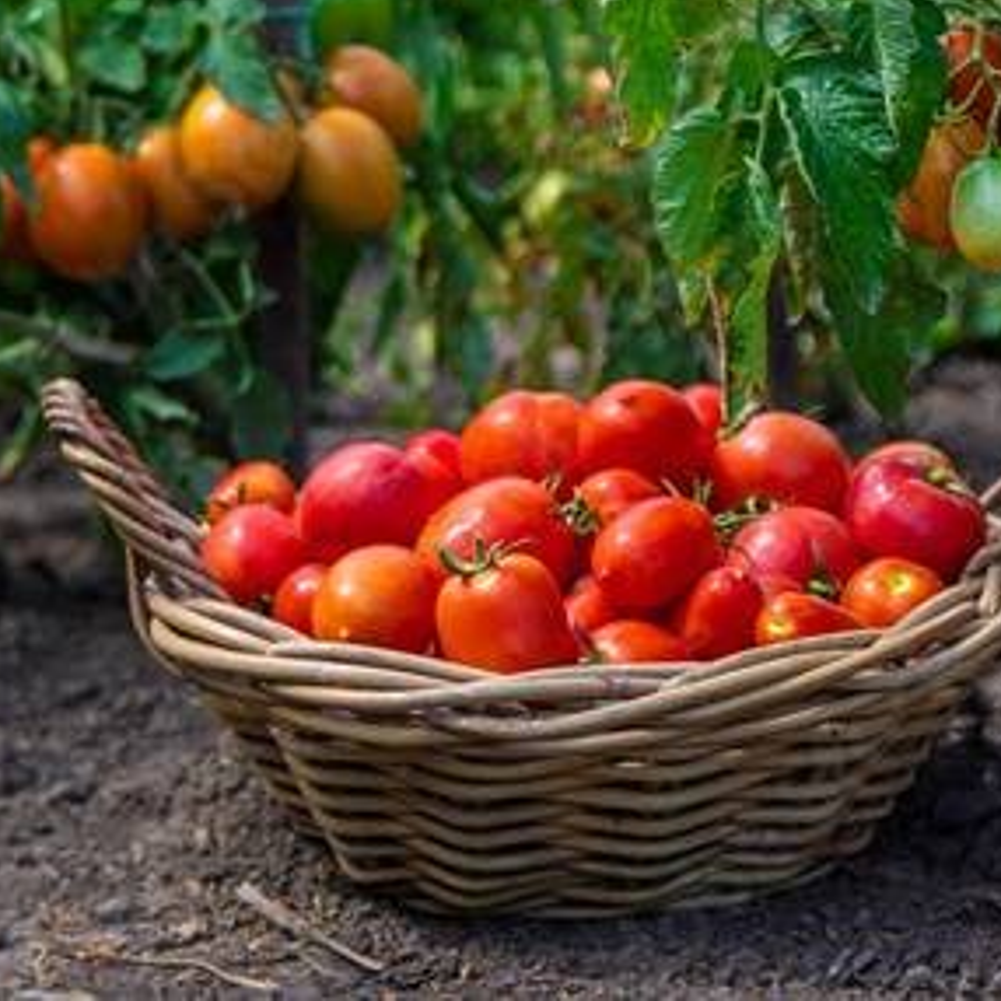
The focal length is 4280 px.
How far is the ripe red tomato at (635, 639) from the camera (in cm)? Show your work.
Endpoints: (589, 646), (683, 643)
Real span ≈ 4.1 cm
Span in pixels = √((683 − 589)² + (646 − 643)²) = 94 px
Distance from the camera = focal length × real span ÷ span in pixels = 4280 × 4.1 ÷ 94 = 186.7 cm
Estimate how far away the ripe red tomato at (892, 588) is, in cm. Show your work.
Endpoints: (851, 614), (921, 564)
Real span ≈ 3.8 cm
Span in pixels = √((921 − 851)² + (614 − 564)²) = 86 px
Distance from the camera = focal length × real span ÷ span in pixels = 4280 × 3.8 ÷ 86 = 189.1 cm
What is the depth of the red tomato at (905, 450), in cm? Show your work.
Endpoints: (854, 470), (955, 468)
Real span ≈ 4.7 cm
Span in pixels = √((955 − 854)² + (470 − 468)²) = 101 px
Distance from the camera = focal length × real span ÷ span in pixels = 4280 × 4.7 ÷ 101 = 199.2 cm
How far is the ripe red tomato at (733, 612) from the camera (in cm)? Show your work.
Endpoints: (740, 567), (699, 660)
Real span ≈ 4.4 cm
Span in pixels = √((740 − 699)² + (660 − 567)²) = 102 px
Distance from the camera = focal length × real span ÷ span in pixels = 4280 × 4.4 ÷ 102 = 184.6 cm
